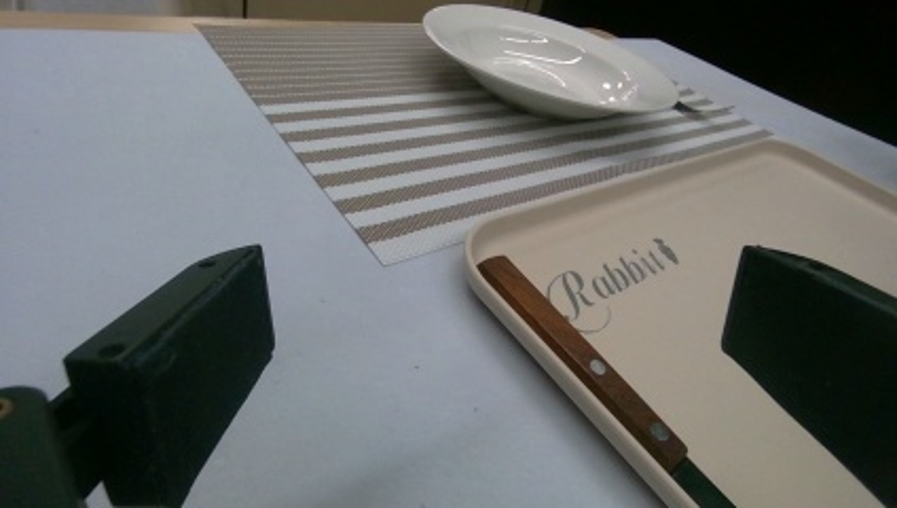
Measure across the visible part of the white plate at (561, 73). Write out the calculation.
True span ≈ 19.1 cm
Opposite edges: (423, 26), (666, 107)
Apparent span = √((666 - 423)² + (107 - 26)²) = 256 px
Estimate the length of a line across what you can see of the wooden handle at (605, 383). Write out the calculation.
True span ≈ 9.7 cm
Opposite edges: (488, 259), (678, 461)
Apparent span = √((678 - 488)² + (461 - 259)²) = 277 px
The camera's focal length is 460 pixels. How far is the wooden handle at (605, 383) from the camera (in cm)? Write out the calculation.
Distance = focal length × true span / apparent span = 460 × 9.7 / 277 = 16.1 cm
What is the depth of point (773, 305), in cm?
8.6
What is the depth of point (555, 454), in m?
0.15
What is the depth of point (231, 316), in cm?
7.6
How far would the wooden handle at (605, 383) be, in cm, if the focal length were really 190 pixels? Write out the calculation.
Distance = focal length × true span / apparent span = 190 × 9.7 / 277 = 6.7 cm
